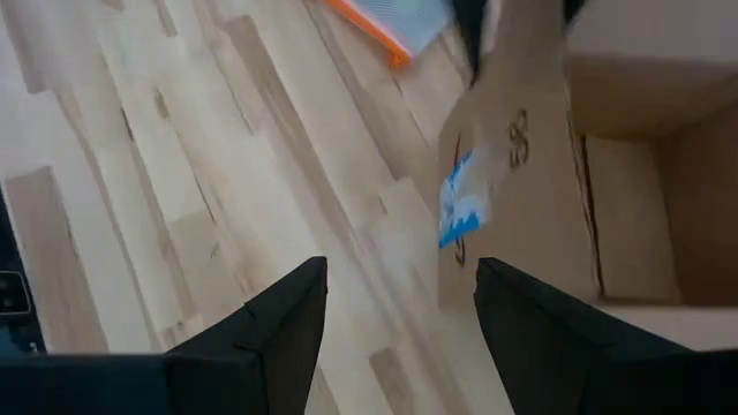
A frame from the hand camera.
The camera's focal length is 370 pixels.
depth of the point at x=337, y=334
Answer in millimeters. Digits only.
383

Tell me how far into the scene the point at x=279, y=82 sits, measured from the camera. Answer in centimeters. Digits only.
44.9

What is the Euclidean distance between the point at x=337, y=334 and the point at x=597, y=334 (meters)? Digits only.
0.346

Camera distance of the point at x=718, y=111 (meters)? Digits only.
0.388

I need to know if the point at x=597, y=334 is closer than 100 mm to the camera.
Yes.

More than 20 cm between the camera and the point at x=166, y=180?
Yes.

